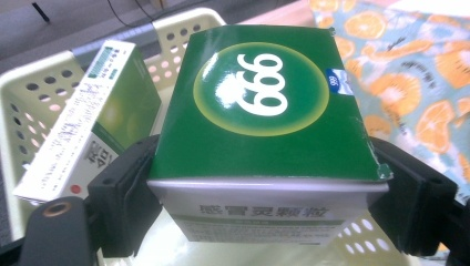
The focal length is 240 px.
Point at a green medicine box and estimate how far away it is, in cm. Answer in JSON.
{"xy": [268, 174], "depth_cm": 6.6}
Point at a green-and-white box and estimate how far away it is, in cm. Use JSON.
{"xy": [108, 114], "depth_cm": 18.7}
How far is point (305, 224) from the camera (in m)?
0.087
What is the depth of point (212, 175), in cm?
6.6
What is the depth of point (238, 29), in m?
0.105
